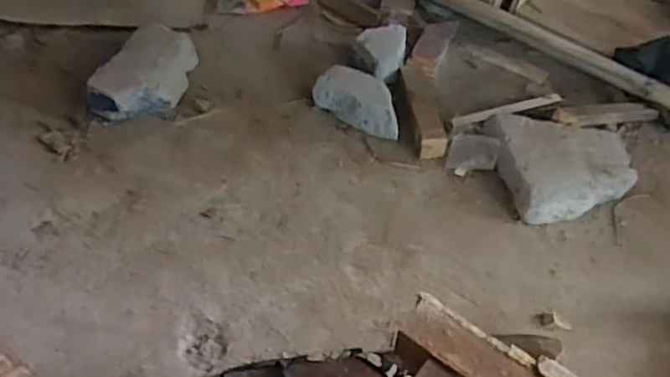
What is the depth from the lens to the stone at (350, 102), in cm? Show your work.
Edges: (312, 87), (398, 130)
Actual size across the line of sight ≈ 15.9 cm
Size in pixels = √((398 − 312)² + (130 − 87)²) = 96 px
Focal length ≈ 660 px
Depth = focal length × actual size / size in pixels = 660 × 15.9 / 96 = 109.3 cm
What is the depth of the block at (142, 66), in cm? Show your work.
Edges: (104, 117), (189, 34)
Actual size across the line of sight ≈ 19.7 cm
Size in pixels = √((189 − 104)² + (117 − 34)²) = 119 px
Depth = focal length × actual size / size in pixels = 660 × 19.7 / 119 = 109.3 cm
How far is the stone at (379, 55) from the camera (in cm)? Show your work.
Edges: (383, 26), (383, 81)
Actual size across the line of sight ≈ 9.7 cm
Size in pixels = 81 − 26 = 55 px
Depth = focal length × actual size / size in pixels = 660 × 9.7 / 55 = 116.4 cm
